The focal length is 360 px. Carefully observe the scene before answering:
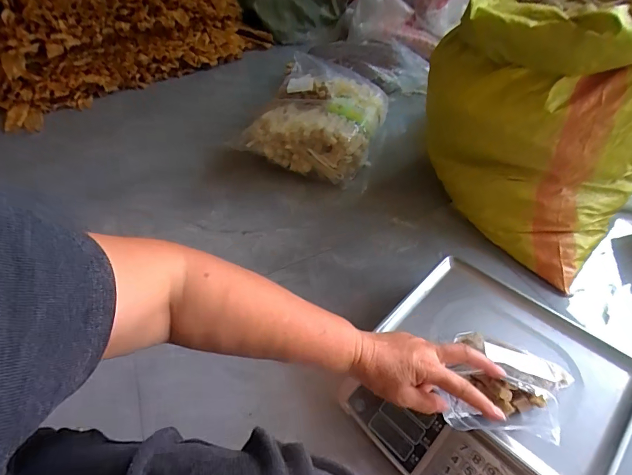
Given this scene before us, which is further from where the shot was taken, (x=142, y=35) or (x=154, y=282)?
(x=142, y=35)

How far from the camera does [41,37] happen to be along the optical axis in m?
1.42

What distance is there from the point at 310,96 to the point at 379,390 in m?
0.90

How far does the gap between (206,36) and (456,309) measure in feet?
5.68

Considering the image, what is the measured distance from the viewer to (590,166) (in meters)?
0.69

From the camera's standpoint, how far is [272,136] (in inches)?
40.80

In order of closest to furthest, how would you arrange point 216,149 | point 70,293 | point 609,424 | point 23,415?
point 23,415 → point 70,293 → point 609,424 → point 216,149

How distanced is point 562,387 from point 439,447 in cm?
19.3

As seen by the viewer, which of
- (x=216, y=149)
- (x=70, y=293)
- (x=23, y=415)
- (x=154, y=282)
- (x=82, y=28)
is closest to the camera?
(x=23, y=415)

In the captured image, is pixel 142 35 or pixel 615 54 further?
pixel 142 35

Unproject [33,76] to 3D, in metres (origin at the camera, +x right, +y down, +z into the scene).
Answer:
(-1.174, -0.671, 1.513)

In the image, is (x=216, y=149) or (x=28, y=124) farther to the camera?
(x=28, y=124)

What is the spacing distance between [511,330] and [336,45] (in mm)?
1214

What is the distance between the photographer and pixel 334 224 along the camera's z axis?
0.93 m

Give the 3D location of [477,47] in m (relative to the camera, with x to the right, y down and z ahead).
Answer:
(0.316, -0.372, 0.712)

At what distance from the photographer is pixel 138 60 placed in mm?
1587

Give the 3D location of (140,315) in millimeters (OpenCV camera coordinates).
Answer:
(-135, 60, 280)

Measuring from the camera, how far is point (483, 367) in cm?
38.9

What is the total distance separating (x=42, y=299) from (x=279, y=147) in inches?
35.07

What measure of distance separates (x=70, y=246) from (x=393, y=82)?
1317mm

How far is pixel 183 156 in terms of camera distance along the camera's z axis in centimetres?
124.3

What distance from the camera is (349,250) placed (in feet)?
2.90

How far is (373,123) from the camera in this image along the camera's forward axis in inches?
42.92
